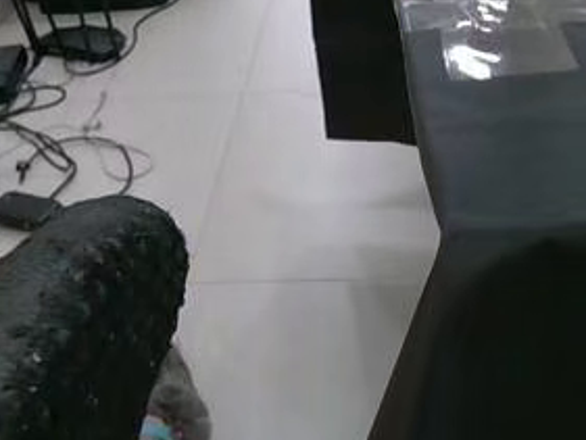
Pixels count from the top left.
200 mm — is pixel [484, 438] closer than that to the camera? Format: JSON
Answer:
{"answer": false}
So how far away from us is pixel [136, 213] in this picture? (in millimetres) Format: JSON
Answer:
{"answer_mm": 97}
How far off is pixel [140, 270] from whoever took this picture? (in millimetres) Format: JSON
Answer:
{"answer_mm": 90}
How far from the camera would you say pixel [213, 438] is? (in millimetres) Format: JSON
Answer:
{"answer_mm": 1081}
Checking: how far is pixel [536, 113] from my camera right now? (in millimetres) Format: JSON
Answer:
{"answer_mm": 325}
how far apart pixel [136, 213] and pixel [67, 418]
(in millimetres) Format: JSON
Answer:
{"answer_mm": 29}
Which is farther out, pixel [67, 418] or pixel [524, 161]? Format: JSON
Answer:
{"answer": "pixel [524, 161]"}
